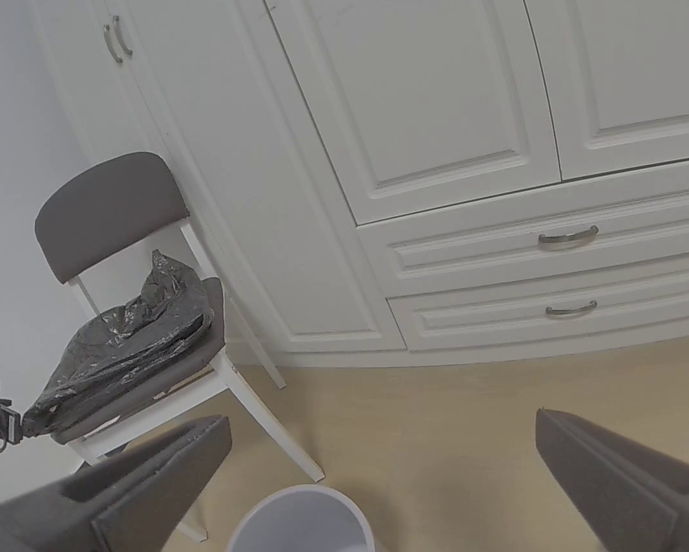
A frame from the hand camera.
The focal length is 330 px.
(1) How much distance separates the camera from the spot at pixel (497, 416)? (Unit: centimetres) Roughly is fine.
Solution: approx. 66 cm
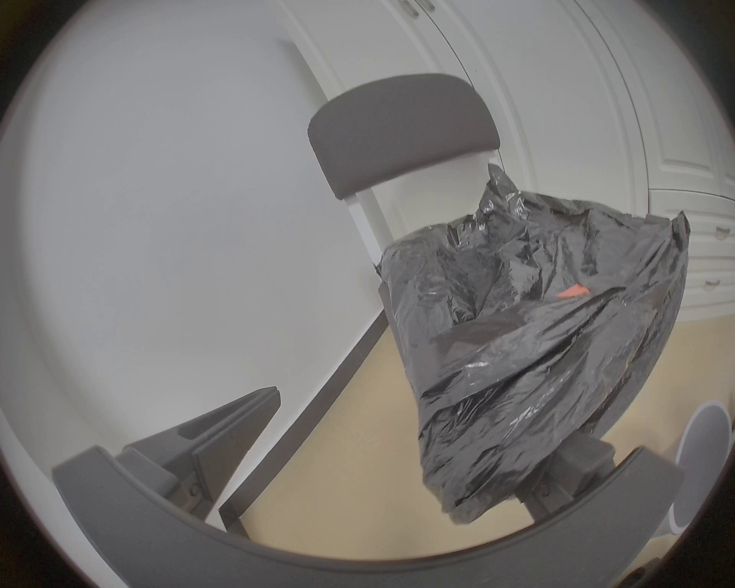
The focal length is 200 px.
(2) How much distance separates the camera from the spot at pixel (201, 203)? (Unit: centimetres) Roughly is fine.
Solution: approx. 41 cm
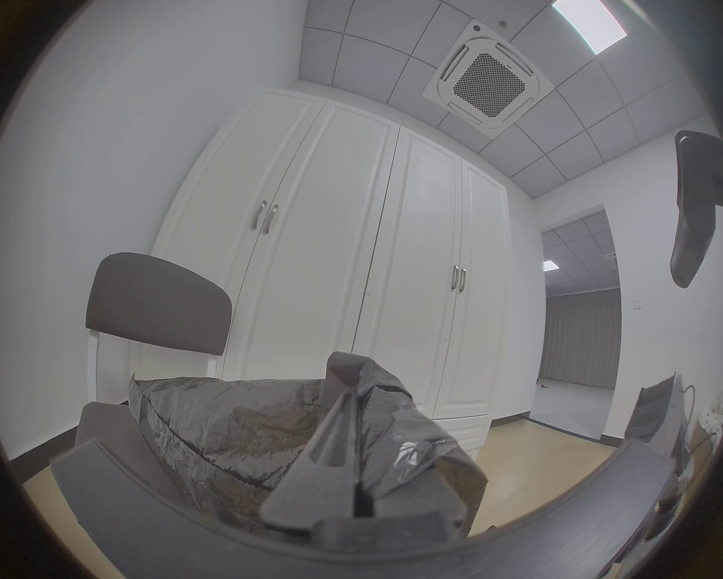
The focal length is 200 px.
(3) How much distance separates the camera from the spot at pixel (222, 286)? (Unit: centimetres) Roughly is fine.
Solution: approx. 54 cm
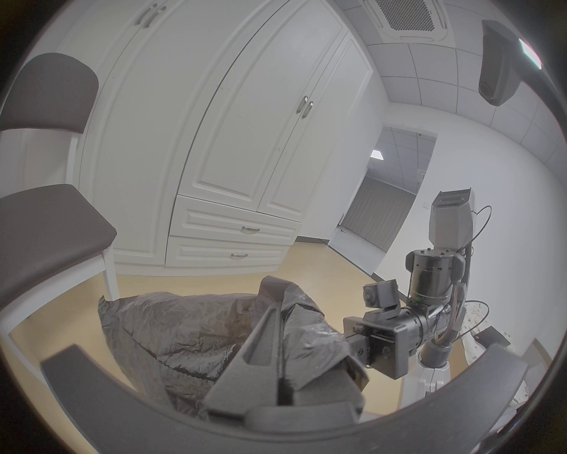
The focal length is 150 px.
(4) How much distance separates the camera from the spot at pixel (327, 198)? (Unit: centimetres) Roughly is fine.
Solution: approx. 208 cm
